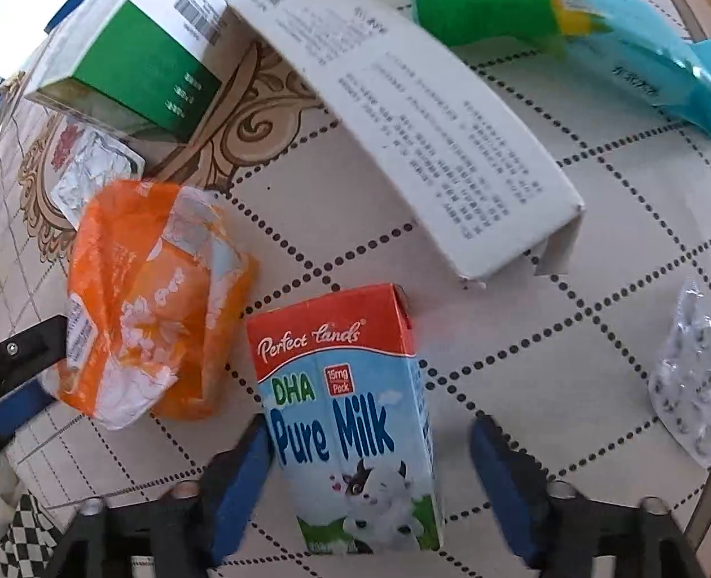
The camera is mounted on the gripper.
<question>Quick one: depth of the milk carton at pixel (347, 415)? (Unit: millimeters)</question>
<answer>93 mm.</answer>
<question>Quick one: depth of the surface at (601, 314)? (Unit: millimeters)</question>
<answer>105 mm.</answer>
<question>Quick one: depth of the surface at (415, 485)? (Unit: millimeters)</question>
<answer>87 mm.</answer>
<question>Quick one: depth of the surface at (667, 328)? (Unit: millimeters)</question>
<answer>97 mm.</answer>
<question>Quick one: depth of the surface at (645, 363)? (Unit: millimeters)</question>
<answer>98 mm.</answer>
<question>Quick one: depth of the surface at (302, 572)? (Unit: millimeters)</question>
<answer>125 mm.</answer>
